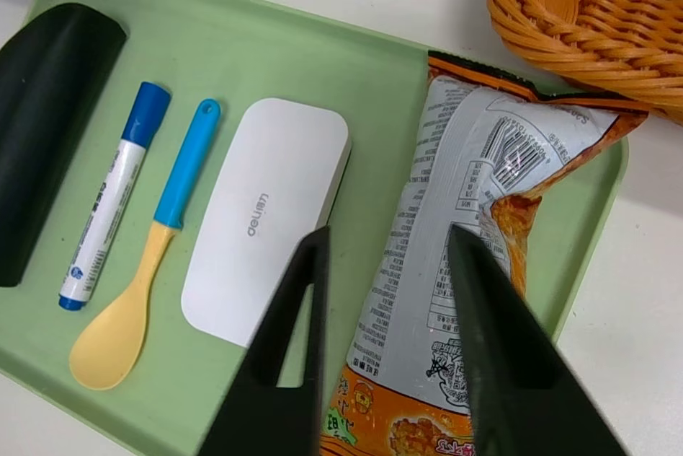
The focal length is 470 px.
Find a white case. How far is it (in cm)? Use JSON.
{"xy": [262, 223], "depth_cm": 23.8}
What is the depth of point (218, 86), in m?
0.29
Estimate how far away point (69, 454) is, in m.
0.28
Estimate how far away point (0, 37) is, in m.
0.34
